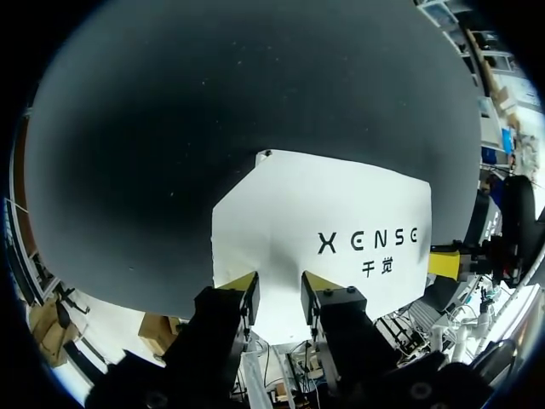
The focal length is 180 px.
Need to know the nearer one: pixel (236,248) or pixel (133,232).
pixel (236,248)
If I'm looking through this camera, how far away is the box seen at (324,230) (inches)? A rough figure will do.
roughly 5in
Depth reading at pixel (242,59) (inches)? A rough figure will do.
roughly 5in
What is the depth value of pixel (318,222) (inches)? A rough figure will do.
roughly 5in
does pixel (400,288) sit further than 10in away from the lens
no
